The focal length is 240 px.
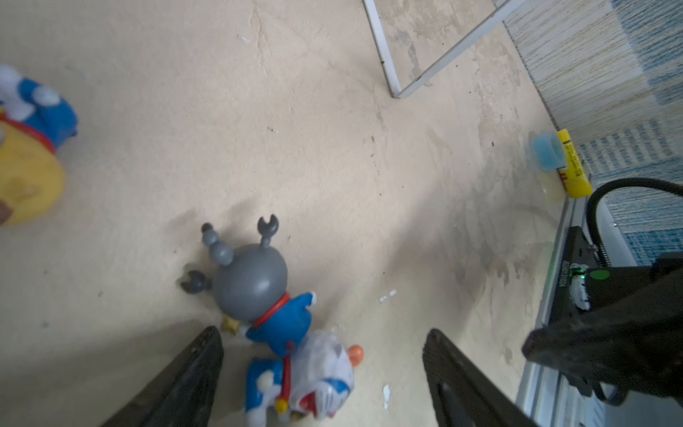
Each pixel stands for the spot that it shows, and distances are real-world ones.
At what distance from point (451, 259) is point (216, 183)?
177 millimetres

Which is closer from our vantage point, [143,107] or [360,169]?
[143,107]

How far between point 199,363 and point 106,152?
8.4cm

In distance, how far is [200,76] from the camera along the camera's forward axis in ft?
0.398

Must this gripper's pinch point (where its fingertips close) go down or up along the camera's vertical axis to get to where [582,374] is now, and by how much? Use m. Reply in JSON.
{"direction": "down", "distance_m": 0.020}

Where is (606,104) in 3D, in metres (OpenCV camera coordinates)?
(0.476, -0.161, 0.408)

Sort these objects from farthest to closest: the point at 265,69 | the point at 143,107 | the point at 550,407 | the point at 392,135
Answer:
the point at 550,407 → the point at 392,135 → the point at 265,69 → the point at 143,107

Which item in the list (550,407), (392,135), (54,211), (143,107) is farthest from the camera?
(550,407)

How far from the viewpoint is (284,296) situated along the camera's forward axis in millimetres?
98

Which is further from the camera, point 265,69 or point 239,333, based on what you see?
point 265,69

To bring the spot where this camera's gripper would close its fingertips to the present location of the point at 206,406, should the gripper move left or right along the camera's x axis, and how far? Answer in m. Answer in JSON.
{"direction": "left", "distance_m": 0.040}

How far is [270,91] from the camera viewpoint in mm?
140

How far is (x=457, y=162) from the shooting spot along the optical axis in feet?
0.742

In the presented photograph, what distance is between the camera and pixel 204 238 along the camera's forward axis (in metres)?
0.088

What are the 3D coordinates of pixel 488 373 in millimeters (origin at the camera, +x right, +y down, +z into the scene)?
(122, 119, 182)

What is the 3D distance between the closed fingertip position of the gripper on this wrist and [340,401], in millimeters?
22

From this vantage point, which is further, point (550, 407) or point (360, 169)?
point (550, 407)

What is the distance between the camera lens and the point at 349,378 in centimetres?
9.7

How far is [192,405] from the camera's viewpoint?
7.7 centimetres

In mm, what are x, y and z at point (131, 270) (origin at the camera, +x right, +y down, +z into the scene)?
(-75, 23, 91)

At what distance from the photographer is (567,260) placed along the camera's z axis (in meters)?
0.294

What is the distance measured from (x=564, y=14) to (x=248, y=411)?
2.072 feet

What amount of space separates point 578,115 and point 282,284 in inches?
24.20

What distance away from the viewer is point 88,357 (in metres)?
0.081

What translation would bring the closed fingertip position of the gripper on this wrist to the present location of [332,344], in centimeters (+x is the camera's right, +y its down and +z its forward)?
(0.3, 0.4, 0.7)

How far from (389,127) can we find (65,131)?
0.177 metres

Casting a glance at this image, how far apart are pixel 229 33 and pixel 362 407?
204 millimetres
